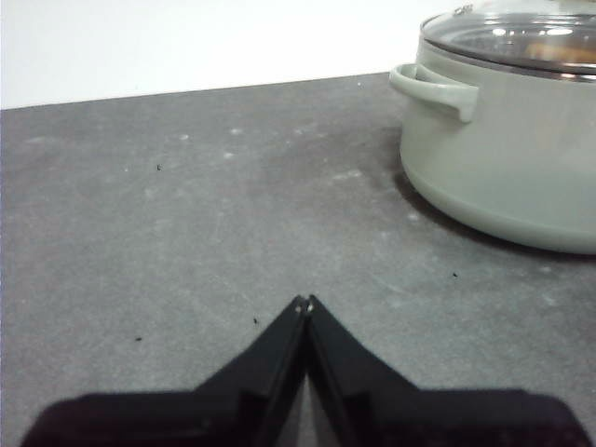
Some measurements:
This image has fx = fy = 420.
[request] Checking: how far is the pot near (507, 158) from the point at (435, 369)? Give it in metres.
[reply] approx. 0.144 metres
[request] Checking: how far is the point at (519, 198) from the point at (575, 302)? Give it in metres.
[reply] approx. 0.077 metres
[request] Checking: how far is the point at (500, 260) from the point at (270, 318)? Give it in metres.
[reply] approx. 0.177 metres
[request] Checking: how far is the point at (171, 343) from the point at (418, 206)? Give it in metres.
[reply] approx. 0.239 metres
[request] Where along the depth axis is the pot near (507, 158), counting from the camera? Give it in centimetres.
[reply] approx. 28.0 centimetres
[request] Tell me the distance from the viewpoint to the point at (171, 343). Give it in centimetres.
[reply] approx. 26.2 centimetres
